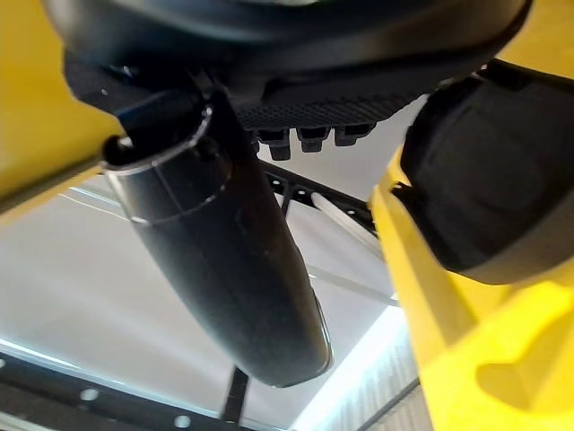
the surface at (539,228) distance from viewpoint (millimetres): 155
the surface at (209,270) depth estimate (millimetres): 58
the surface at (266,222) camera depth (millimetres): 61
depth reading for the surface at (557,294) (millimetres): 163
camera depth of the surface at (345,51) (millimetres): 51
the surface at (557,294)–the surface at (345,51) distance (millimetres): 206
